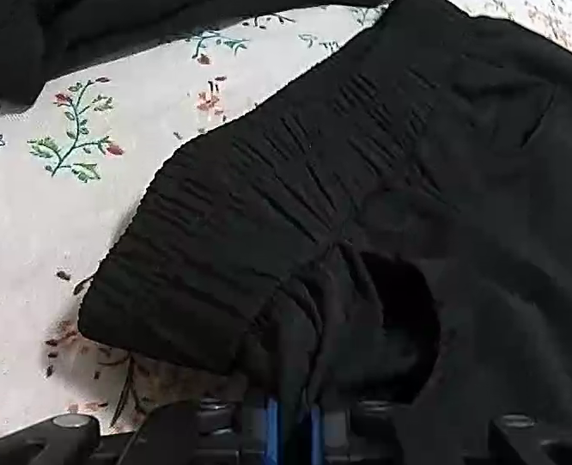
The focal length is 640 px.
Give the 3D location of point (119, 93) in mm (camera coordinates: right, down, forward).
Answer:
(-67, -56, 252)

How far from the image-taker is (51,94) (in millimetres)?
238

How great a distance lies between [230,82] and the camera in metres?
0.278

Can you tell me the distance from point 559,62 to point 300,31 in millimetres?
159

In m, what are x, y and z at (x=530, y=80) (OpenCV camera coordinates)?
(0.134, -0.084, 0.331)

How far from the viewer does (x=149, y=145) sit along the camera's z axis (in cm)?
24.0

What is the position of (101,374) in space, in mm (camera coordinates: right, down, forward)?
(-54, 41, 180)

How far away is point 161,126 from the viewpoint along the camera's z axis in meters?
0.248

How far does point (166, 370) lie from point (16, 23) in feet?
0.456

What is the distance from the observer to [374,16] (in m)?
0.343

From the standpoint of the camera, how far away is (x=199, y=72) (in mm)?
276

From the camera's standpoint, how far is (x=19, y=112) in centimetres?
22.6

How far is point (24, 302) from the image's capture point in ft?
0.601

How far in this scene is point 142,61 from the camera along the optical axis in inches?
10.55

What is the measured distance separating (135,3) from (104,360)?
133 millimetres
